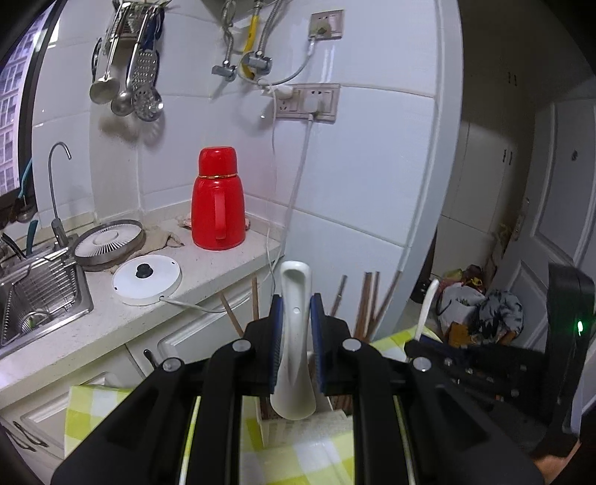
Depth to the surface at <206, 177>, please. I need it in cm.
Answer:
That's 46.7 cm.
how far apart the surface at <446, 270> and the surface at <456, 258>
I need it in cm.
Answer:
They're about 16.8 cm apart.
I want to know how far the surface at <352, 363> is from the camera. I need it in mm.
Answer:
About 73 mm from the camera.
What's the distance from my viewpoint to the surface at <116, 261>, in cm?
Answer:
Depth: 39.4 cm.
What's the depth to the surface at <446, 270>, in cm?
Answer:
I'd say 194.8 cm.
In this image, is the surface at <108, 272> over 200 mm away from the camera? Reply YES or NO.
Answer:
YES.
